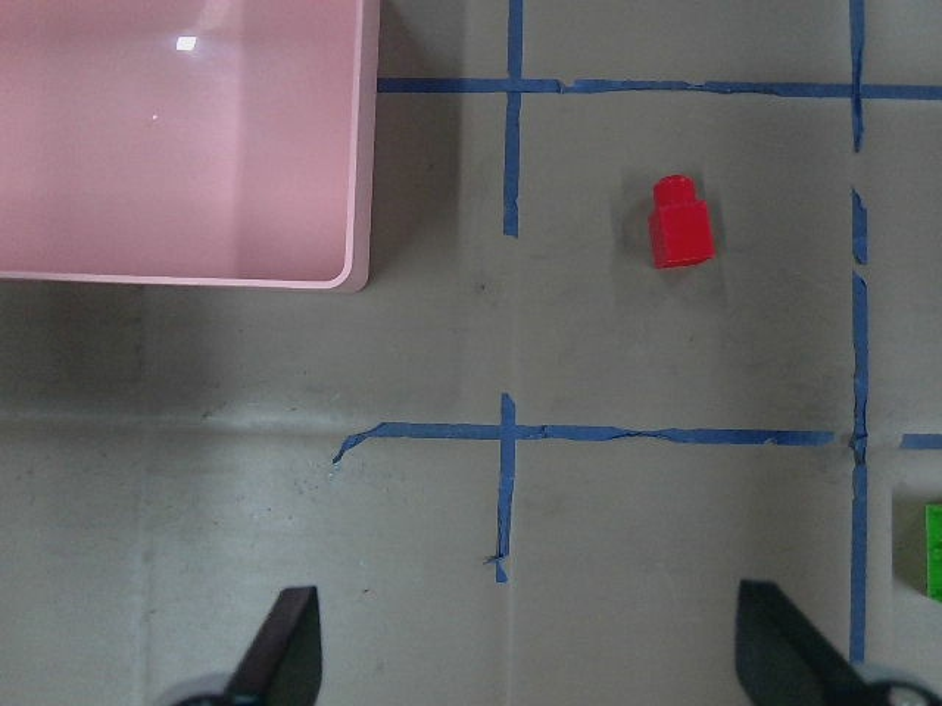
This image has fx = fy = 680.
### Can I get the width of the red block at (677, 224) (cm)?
The red block at (677, 224) has a width of 3.7 centimetres.

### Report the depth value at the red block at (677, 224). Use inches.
The camera sees the red block at (677, 224) at a depth of 17.2 inches.

